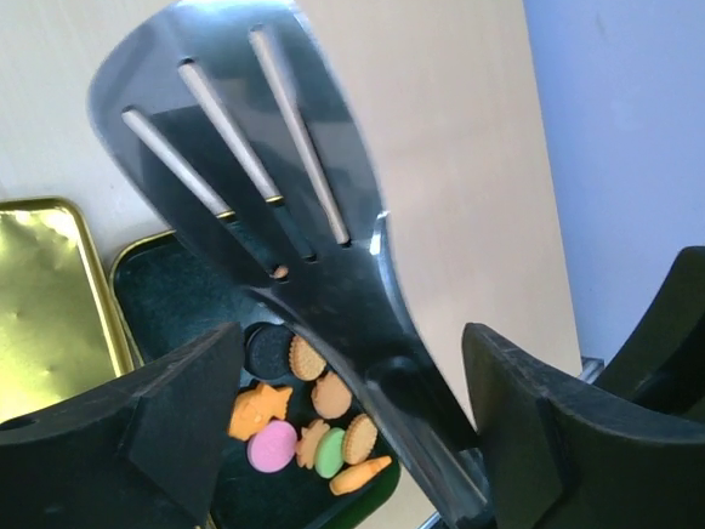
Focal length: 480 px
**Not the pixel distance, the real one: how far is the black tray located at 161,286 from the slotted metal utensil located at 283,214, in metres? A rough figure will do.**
0.28 metres

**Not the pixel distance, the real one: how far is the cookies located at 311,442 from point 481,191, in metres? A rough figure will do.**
0.34 metres

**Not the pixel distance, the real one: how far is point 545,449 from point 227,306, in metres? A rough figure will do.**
0.33 metres

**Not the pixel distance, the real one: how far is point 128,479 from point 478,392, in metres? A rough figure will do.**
0.09 metres

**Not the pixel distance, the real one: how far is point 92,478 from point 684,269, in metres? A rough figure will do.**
0.16 metres

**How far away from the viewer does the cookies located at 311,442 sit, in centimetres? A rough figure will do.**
41 centimetres

